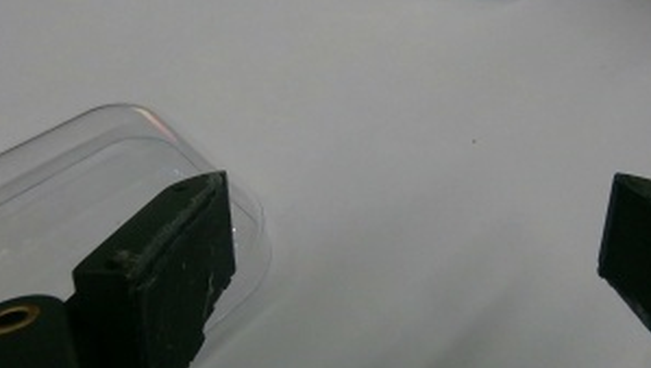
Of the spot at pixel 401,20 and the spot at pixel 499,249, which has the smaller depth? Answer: The spot at pixel 499,249
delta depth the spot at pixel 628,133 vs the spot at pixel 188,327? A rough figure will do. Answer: 5 in
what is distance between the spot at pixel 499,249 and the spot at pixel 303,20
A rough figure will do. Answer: 7 in
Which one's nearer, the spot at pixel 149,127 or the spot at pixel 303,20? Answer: The spot at pixel 149,127
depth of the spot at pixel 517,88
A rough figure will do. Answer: 9 in
